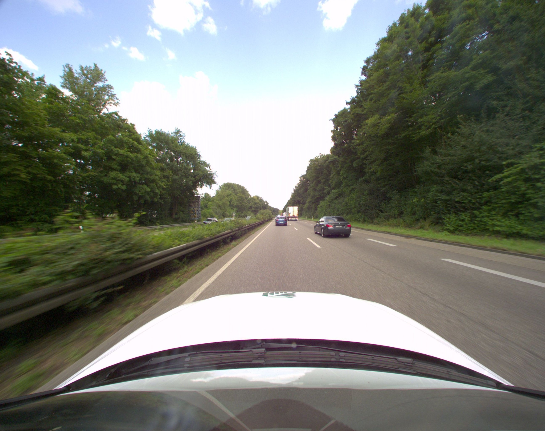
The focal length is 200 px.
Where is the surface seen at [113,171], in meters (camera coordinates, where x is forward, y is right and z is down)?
(23.01, -18.41, -4.79)

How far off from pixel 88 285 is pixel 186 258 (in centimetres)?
406

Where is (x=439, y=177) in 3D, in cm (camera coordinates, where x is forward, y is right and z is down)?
(1474, 1181, -263)

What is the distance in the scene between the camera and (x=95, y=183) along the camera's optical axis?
20778 mm

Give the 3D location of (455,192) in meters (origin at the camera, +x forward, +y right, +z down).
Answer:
(12.94, 11.41, -1.38)

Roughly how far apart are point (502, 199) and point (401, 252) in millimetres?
7171

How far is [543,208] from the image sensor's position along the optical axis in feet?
27.9

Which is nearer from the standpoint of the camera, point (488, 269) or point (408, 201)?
point (488, 269)

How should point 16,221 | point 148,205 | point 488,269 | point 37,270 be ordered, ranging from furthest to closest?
1. point 148,205
2. point 16,221
3. point 488,269
4. point 37,270

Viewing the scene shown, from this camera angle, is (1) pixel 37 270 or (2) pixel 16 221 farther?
(2) pixel 16 221

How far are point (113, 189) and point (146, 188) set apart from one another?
384 centimetres

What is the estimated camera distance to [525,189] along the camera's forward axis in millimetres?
9312

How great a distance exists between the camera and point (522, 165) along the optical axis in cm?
925

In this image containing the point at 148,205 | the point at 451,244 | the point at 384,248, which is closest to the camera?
the point at 384,248

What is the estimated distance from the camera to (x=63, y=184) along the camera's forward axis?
702 inches

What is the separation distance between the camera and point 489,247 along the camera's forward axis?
830 cm

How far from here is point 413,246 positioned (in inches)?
366

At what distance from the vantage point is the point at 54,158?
15.8 metres

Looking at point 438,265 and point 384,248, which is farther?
point 384,248

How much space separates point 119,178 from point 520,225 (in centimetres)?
2969

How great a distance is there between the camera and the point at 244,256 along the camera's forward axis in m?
7.61

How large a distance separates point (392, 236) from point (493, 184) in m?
5.69

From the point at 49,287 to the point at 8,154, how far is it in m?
19.7
